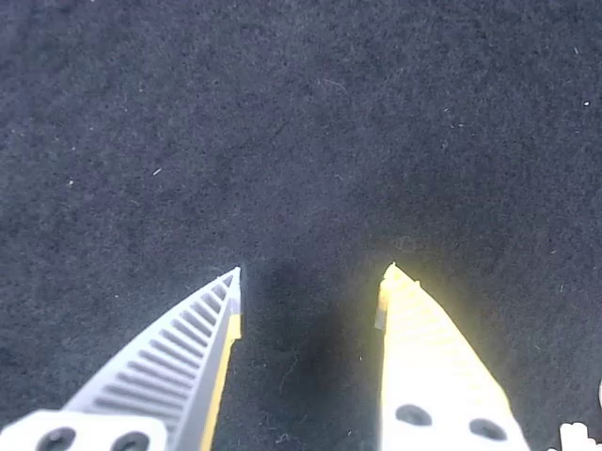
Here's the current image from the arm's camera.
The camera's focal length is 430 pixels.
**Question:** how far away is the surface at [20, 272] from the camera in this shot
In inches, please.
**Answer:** 5.3 inches.

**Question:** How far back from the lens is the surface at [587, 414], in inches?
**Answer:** 7.3 inches.

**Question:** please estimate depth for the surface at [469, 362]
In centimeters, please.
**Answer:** 9.0 centimeters.

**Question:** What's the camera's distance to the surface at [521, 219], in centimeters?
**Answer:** 16.6 centimeters.

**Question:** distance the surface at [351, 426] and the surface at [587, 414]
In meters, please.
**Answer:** 0.109 meters.

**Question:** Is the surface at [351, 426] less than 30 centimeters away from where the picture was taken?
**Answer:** Yes.

